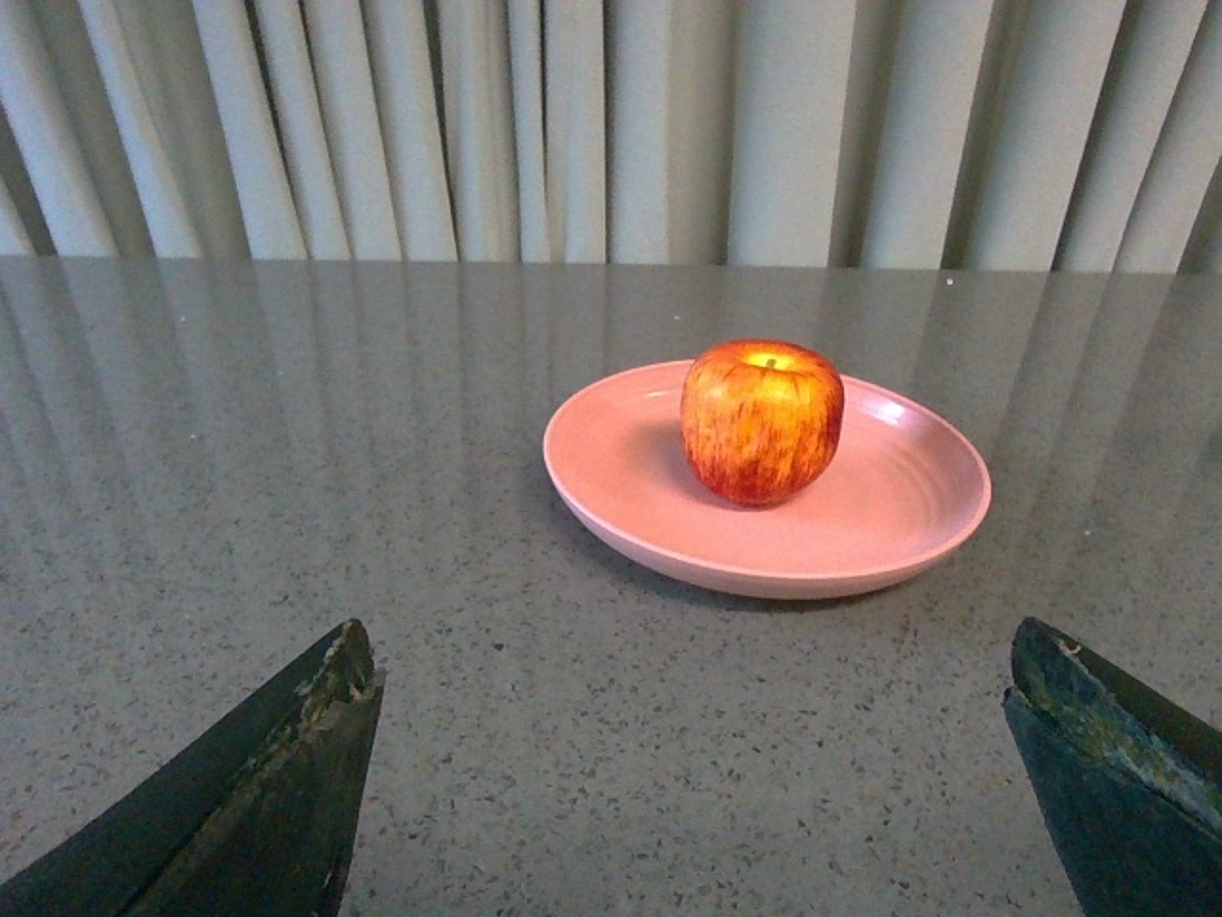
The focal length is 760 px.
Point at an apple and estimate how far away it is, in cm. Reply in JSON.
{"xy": [762, 423], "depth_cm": 30.2}
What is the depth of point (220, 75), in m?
0.627
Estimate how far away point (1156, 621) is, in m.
0.284
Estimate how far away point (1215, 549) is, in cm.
32.7
